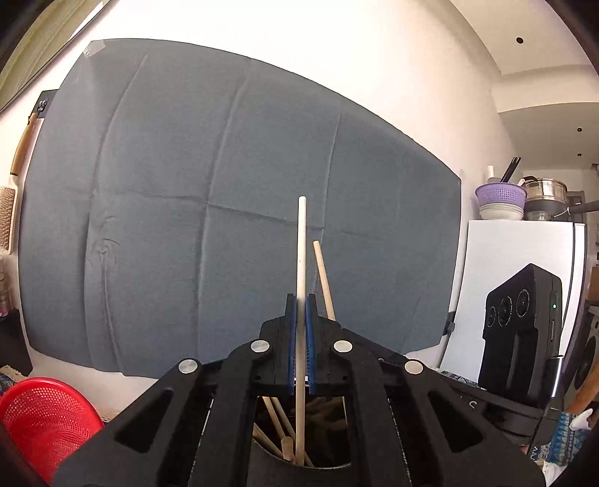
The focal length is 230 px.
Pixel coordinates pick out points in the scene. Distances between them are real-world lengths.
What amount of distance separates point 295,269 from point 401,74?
2.177 ft

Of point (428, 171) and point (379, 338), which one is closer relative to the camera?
point (379, 338)

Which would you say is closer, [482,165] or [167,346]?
[167,346]

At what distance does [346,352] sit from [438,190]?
0.700 meters

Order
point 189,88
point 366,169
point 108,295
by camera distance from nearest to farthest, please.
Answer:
point 108,295
point 189,88
point 366,169

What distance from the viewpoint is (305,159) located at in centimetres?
39.5

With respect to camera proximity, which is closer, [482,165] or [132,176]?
[132,176]

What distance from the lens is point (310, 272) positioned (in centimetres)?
41.1

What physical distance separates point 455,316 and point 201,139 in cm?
96.2

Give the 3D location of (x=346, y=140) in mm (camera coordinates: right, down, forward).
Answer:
(99, -214, 433)

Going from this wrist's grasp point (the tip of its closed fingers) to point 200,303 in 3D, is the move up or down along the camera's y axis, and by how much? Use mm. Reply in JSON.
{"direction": "down", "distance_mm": 56}

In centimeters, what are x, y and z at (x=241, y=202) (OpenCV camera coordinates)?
(-8.9, -6.5, 34.9)

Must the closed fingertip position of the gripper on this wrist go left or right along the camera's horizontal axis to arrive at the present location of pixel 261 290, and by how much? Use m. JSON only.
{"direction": "left", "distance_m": 0.060}

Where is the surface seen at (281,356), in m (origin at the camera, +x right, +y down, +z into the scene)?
(-0.006, 0.040, 0.076)

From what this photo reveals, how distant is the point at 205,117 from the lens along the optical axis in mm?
311

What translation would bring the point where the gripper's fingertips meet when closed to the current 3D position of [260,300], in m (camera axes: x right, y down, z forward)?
(-0.063, 0.058, 0.240)

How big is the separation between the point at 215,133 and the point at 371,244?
1.218ft

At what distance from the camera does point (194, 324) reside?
0.324m

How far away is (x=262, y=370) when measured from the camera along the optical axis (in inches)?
2.76

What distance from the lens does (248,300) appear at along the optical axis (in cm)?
36.2

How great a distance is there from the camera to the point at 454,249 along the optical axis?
2.185 feet

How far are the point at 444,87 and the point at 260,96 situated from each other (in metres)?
0.820

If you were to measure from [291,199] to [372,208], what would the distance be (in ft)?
0.629

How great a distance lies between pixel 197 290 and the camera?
32.5 centimetres

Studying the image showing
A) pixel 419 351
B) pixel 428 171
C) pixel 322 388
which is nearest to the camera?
pixel 322 388

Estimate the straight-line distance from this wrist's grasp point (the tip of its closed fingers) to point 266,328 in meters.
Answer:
0.042

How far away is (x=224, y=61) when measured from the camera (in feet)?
1.015
